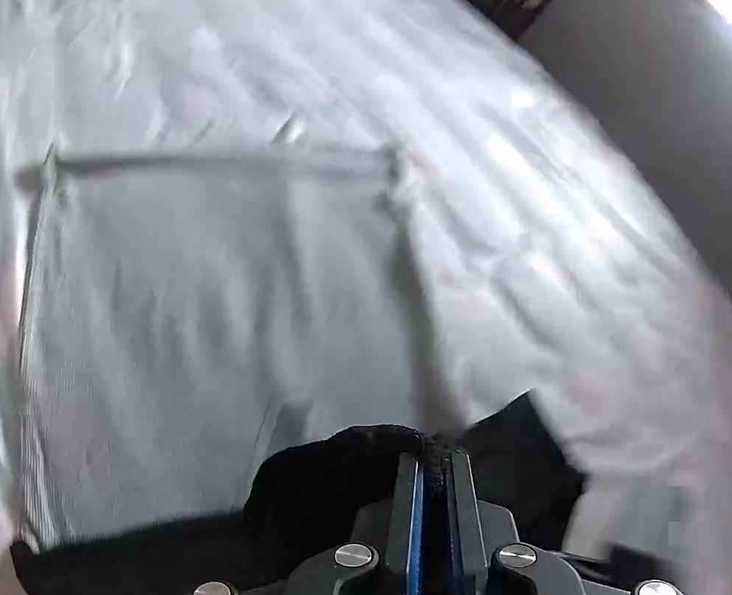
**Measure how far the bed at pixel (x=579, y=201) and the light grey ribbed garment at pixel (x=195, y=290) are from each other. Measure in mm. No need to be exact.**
~589 mm

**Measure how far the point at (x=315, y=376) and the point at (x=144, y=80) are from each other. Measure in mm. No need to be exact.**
~428 mm

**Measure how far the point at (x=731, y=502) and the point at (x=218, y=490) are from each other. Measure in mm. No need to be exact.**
~686 mm

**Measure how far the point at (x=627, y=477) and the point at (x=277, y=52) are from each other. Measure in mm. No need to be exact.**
~713 mm

